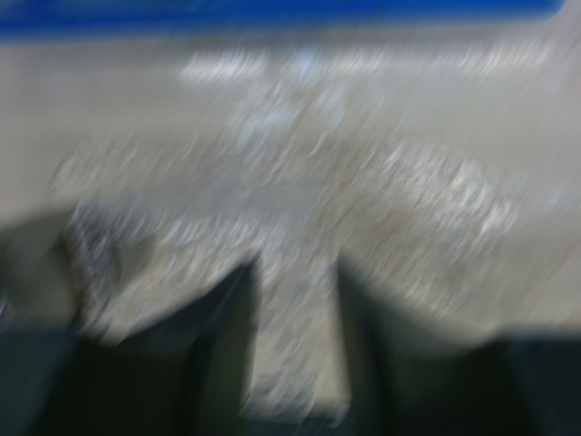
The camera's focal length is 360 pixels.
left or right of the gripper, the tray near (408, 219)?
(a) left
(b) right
(b)

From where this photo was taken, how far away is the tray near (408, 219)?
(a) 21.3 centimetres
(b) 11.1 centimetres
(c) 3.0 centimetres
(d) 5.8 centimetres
(a)

